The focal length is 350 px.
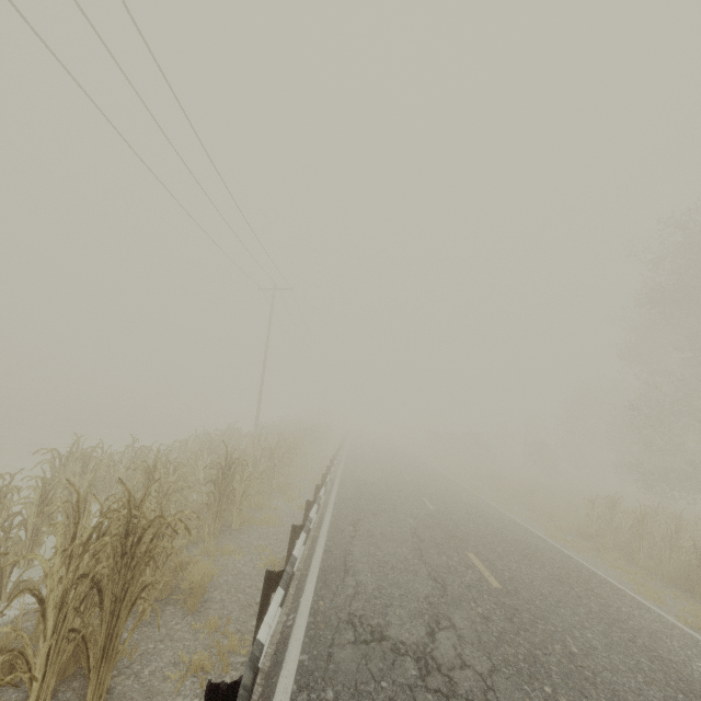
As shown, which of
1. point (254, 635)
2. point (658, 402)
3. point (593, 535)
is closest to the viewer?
point (254, 635)

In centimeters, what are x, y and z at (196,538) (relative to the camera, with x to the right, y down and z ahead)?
(-332, 406, 757)

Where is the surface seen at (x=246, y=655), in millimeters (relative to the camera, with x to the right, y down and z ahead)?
(-1304, 3842, 4414)

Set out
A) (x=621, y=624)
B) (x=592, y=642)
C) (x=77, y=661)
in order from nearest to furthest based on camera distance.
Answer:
(x=77, y=661) < (x=592, y=642) < (x=621, y=624)

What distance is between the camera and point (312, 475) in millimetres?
16844

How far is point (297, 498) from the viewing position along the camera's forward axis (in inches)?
481

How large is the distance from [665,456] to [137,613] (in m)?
27.2

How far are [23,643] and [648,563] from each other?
14330mm

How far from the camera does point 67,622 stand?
3.48 m

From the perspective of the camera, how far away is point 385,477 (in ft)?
59.7

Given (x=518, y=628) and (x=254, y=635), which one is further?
(x=518, y=628)

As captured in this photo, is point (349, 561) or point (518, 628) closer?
point (518, 628)

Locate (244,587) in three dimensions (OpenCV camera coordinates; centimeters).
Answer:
(-181, 406, 600)

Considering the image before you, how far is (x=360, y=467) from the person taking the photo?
20.7 m

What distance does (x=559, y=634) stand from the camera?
5.56 metres

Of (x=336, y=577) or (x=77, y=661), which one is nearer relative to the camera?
(x=77, y=661)

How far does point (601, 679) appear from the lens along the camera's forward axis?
15.1 feet

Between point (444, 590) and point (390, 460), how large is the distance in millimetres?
19891

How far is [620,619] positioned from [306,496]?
9101 millimetres

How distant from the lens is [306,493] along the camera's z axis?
13.2m

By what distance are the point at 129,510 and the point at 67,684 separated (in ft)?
5.94
